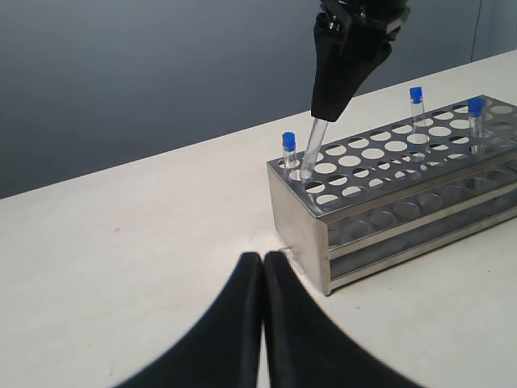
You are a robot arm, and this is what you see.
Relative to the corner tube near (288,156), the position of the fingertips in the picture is lower.
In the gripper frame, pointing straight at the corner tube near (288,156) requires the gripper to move down.
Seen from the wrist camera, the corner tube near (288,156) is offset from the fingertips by 2.9 centimeters right.
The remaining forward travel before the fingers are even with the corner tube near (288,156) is 26.6 centimeters.
